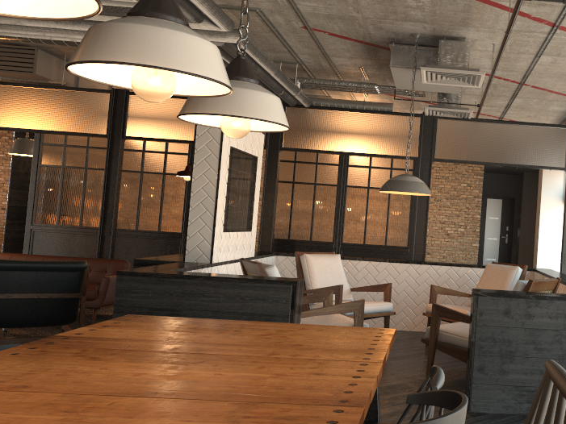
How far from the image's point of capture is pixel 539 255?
38.3 ft

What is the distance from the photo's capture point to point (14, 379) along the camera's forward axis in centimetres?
201

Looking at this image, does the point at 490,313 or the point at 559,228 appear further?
the point at 559,228

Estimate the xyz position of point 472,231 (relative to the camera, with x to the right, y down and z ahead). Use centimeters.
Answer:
(372, 41, 1311)

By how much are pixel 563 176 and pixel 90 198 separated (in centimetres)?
773

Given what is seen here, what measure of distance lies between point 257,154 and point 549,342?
3.78 metres

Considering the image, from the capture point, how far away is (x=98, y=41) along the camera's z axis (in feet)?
5.41

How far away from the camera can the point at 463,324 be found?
18.0ft

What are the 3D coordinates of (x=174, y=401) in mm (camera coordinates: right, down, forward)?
(-243, 457, 1780)

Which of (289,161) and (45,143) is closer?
(289,161)

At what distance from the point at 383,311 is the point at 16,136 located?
10.5 metres

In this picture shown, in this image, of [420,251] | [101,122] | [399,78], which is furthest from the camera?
[101,122]

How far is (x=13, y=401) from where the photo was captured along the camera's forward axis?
5.89 ft

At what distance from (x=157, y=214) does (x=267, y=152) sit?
2206mm

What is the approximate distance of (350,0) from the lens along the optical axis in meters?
5.68

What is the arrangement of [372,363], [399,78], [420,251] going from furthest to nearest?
[420,251], [399,78], [372,363]

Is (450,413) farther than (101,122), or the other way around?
(101,122)

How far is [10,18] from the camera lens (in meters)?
6.38

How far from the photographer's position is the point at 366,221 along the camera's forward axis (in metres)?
9.86

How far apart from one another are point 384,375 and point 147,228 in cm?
574

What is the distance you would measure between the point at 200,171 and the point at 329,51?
2.32 meters

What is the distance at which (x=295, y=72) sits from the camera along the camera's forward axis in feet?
29.0

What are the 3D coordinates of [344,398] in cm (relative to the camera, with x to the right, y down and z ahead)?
(16, 49, 178)
